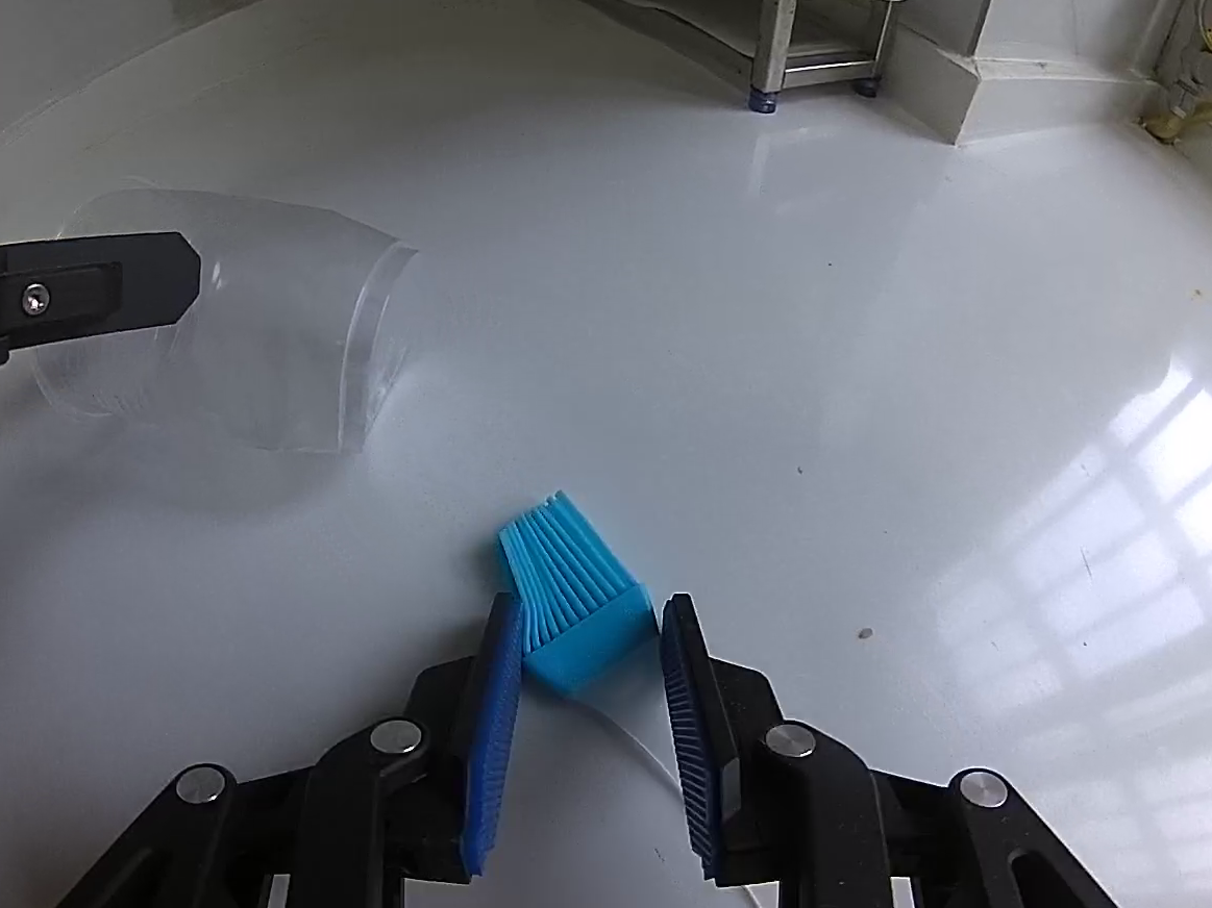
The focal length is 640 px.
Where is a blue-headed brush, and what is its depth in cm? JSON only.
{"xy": [589, 614], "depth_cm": 12.2}
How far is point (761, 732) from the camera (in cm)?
8.2
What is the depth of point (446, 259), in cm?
18.5
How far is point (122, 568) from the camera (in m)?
0.133
